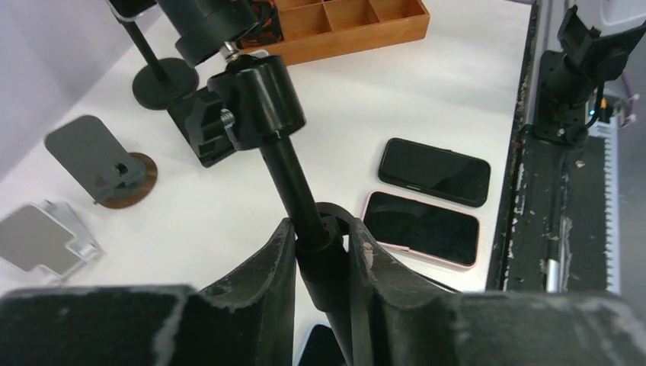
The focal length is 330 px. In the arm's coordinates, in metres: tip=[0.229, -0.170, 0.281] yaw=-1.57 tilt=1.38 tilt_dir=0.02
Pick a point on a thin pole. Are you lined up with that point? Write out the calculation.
Thin pole: pixel (294, 183)
Where the gripper would land if it went straight down: (323, 225)
Offset right in the image ~ -0.007 m
Offset up in the image ~ 0.002 m
Image right, in the arm's axes = (cos(yaw), sin(yaw)) = (cos(-1.57), sin(-1.57)) = (0.001, -1.000)
Image up, in the arm's axes = (-sin(yaw), cos(yaw)) = (1.000, 0.001)
Move = offset right * image right + offset up * image up = -0.007 * (0.001, -1.000) + 0.002 * (1.000, 0.001) = (0.002, 0.007) m
Target = tip + move = (0.229, -0.170) + (0.002, 0.007) = (0.231, -0.163) m
Distance to move = sqrt(0.002**2 + 0.007**2) = 0.007 m
Lined up (within 0.02 m)? 0.007 < 0.02, so yes
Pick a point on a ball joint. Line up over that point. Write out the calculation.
Ball joint: pixel (258, 101)
Where the gripper would land if it went straight down: (323, 225)
Offset right in the image ~ -0.016 m
Offset up in the image ~ 0.019 m
Image right, in the arm's axes = (cos(yaw), sin(yaw)) = (cos(-1.57), sin(-1.57)) = (0.001, -1.000)
Image up, in the arm's axes = (-sin(yaw), cos(yaw)) = (1.000, 0.001)
Move = offset right * image right + offset up * image up = -0.016 * (0.001, -1.000) + 0.019 * (1.000, 0.001) = (0.019, 0.016) m
Target = tip + move = (0.229, -0.170) + (0.019, 0.016) = (0.248, -0.154) m
Distance to move = sqrt(0.019**2 + 0.016**2) = 0.025 m
Lined up to begin with (within 0.02 m)? 0.025 >= 0.02, so no
